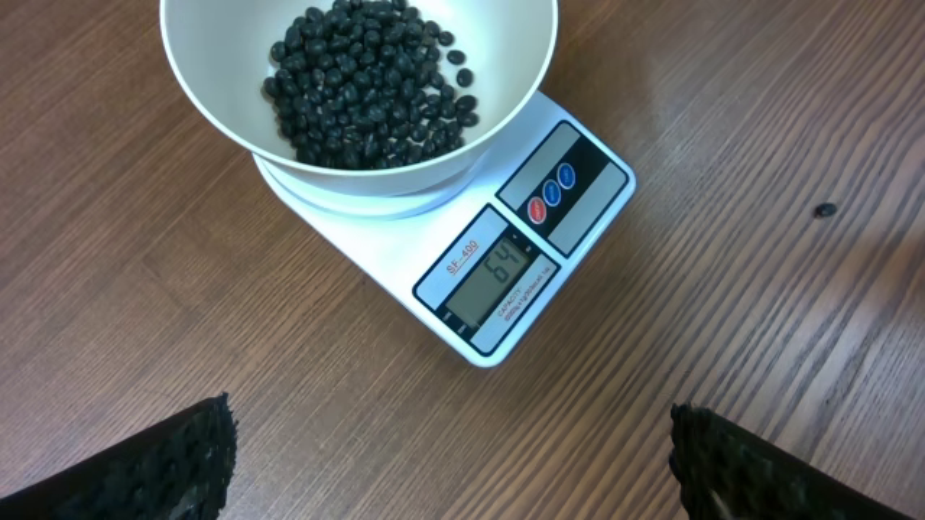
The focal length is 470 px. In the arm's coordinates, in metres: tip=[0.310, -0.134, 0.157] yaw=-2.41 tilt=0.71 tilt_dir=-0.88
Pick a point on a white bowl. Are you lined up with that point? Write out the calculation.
White bowl: pixel (220, 33)
Where the gripper would land if lowered vertically: (449, 399)
Error right in the image: about -0.114 m
Error up in the image: about 0.169 m
Image right, in the arm's axes = (cos(yaw), sin(yaw)) = (cos(-2.41), sin(-2.41)) = (-0.744, -0.668)
Image up, in the arm's axes = (-sin(yaw), cos(yaw)) = (0.668, -0.744)
Move = error right * image right + error up * image up = -0.114 * (-0.744, -0.668) + 0.169 * (0.668, -0.744) = (0.198, -0.050) m
Goal = tip + move = (0.310, -0.134) + (0.198, -0.050) = (0.508, -0.184) m
Length of the move = sqrt(0.198^2 + (-0.050)^2) = 0.204 m
Lined up (within 0.02 m)? 0.204 >= 0.02, so no
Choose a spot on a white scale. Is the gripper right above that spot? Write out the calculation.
White scale: pixel (473, 246)
Where the gripper would land if lowered vertically: (449, 399)
Error right in the image: about 0.012 m
Error up in the image: about 0.083 m
Image right, in the arm's axes = (cos(yaw), sin(yaw)) = (cos(-2.41), sin(-2.41)) = (-0.744, -0.668)
Image up, in the arm's axes = (-sin(yaw), cos(yaw)) = (0.668, -0.744)
Move = error right * image right + error up * image up = 0.012 * (-0.744, -0.668) + 0.083 * (0.668, -0.744) = (0.047, -0.070) m
Goal = tip + move = (0.310, -0.134) + (0.047, -0.070) = (0.357, -0.204) m
Length of the move = sqrt(0.047^2 + (-0.070)^2) = 0.084 m
Lined up (within 0.02 m)? 0.084 >= 0.02, so no
